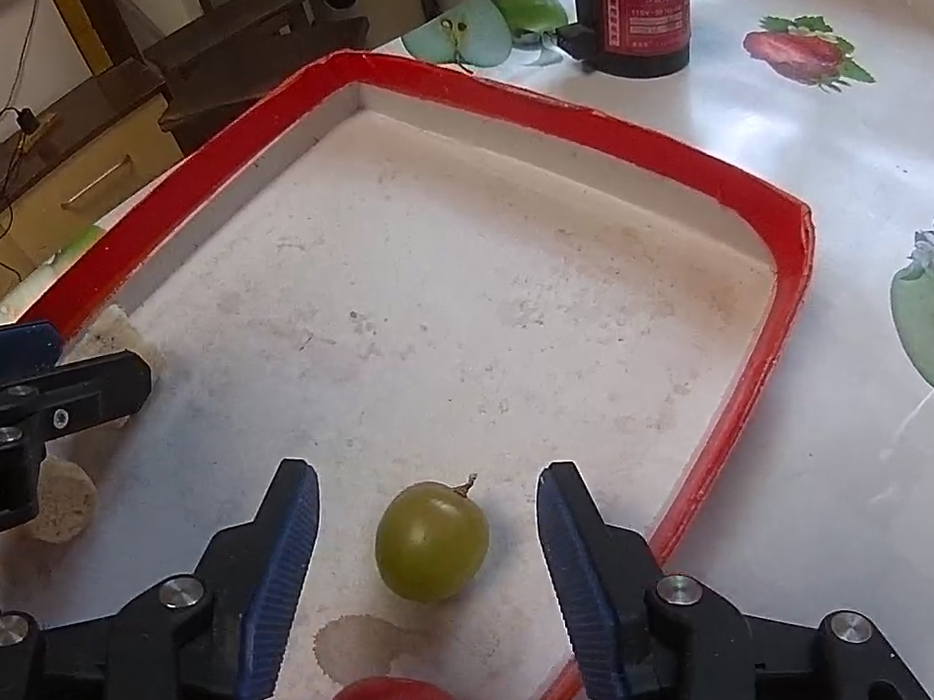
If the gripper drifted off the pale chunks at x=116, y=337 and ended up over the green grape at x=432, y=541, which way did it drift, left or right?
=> right
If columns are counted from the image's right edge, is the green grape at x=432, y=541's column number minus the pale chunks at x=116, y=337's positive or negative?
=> negative
